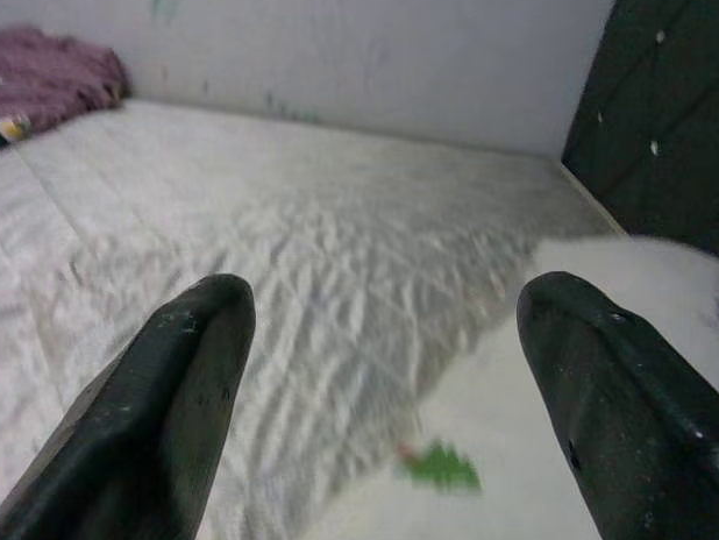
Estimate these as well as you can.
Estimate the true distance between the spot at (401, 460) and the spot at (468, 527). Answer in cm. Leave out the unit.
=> 5.5
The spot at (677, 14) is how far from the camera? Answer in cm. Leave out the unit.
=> 87.6
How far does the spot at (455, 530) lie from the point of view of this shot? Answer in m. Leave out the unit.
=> 0.240
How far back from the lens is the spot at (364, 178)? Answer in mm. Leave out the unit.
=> 1023
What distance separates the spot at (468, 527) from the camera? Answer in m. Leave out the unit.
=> 0.239
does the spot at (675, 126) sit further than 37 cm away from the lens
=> yep
